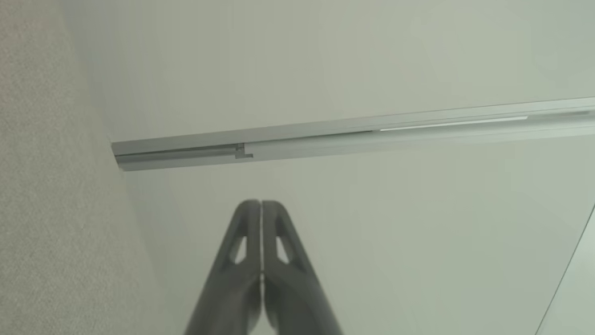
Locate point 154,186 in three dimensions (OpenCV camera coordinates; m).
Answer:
(-0.261, 0.036, 0.701)

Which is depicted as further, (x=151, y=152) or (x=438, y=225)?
(x=438, y=225)

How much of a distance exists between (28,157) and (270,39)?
1.396 feet

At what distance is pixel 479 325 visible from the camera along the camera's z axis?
3.073 ft

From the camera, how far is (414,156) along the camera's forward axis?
0.706 metres

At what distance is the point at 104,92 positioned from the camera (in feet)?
2.030

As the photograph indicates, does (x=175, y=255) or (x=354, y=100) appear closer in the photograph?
(x=354, y=100)

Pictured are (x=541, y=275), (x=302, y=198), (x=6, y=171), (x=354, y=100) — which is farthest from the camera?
(x=541, y=275)

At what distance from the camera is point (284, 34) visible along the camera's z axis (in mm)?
592

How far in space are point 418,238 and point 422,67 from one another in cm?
34.6

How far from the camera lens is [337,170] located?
2.317 ft

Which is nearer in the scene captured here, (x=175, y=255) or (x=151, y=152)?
(x=151, y=152)

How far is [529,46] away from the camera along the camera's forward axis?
62.2cm

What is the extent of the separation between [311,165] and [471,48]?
0.313m

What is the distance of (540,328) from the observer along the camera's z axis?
0.951 meters

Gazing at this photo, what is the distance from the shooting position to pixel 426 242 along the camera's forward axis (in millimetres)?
805

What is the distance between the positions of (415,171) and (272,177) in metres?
0.256

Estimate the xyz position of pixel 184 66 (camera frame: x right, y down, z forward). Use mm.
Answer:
(-178, -160, 606)

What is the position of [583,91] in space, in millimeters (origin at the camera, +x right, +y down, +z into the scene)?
(463, -123, 658)

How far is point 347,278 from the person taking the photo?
2.798ft

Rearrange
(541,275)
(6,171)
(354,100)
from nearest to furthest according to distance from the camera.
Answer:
(6,171)
(354,100)
(541,275)

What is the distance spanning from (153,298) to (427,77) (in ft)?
1.689

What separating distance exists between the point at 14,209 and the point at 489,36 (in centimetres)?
64.7
